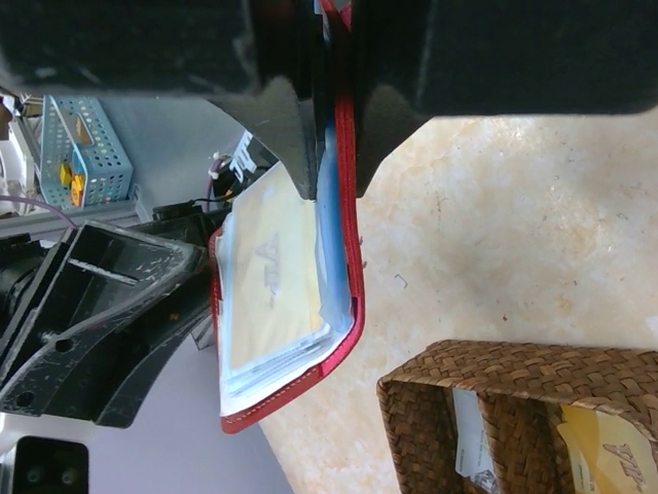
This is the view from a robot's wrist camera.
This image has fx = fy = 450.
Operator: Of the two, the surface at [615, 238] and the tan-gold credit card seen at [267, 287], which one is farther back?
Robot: the surface at [615, 238]
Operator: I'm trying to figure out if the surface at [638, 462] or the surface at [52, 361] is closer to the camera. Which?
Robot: the surface at [52, 361]
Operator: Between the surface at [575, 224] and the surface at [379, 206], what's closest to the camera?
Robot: the surface at [575, 224]
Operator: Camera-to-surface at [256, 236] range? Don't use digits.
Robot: twenty centimetres
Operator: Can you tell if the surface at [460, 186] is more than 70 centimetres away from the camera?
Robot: no
